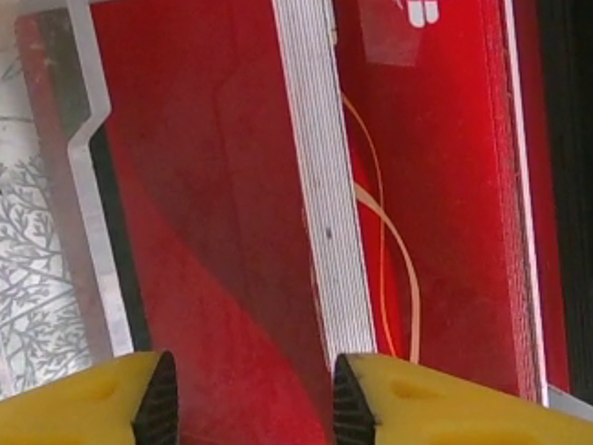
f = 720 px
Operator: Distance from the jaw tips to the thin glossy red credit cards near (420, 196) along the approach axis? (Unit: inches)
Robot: About 1.3in.
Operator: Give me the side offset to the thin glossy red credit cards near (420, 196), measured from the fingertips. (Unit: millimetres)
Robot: Right by 28mm.
